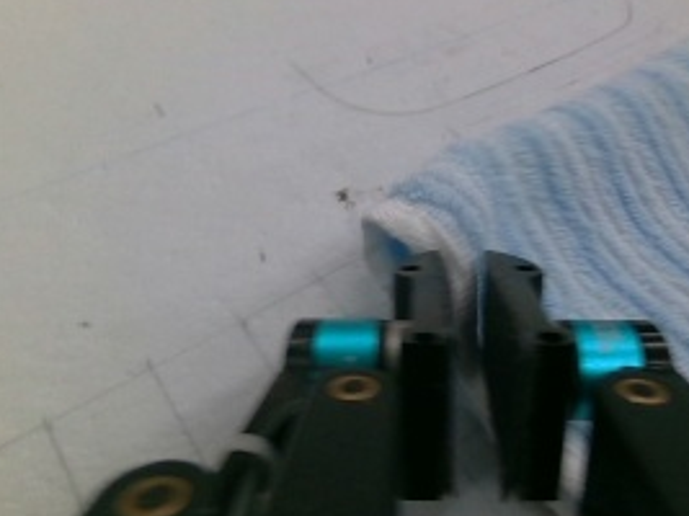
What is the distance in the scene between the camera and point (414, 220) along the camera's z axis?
0.110m

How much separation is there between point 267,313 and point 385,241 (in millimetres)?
32

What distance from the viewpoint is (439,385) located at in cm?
7.7

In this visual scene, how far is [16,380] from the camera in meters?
0.113

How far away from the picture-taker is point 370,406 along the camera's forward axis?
6.7 centimetres

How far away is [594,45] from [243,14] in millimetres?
123

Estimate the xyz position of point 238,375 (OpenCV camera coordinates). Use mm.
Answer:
(-21, 24, 116)

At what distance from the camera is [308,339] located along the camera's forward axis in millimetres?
84

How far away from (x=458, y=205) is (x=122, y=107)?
0.097 meters

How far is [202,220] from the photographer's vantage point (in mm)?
138

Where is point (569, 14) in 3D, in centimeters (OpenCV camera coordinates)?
(8.5, -9.3, 20.6)

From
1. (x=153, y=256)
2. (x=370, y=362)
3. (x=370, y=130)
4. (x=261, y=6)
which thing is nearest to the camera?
(x=370, y=362)

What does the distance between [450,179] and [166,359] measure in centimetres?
7.1

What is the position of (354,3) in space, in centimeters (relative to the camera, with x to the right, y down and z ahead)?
(0.4, -8.8, 19.8)

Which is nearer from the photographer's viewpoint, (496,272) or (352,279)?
(496,272)

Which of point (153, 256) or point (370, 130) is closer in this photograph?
point (153, 256)

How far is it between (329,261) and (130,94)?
77 millimetres

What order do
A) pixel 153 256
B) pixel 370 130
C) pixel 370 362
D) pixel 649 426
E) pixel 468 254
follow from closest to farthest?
pixel 649 426
pixel 370 362
pixel 468 254
pixel 153 256
pixel 370 130

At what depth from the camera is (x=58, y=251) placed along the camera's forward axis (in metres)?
0.131

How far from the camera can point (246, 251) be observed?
5.25 inches

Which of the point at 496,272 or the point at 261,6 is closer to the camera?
the point at 496,272

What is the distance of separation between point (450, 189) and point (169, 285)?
65mm

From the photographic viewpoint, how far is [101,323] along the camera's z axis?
0.121 meters
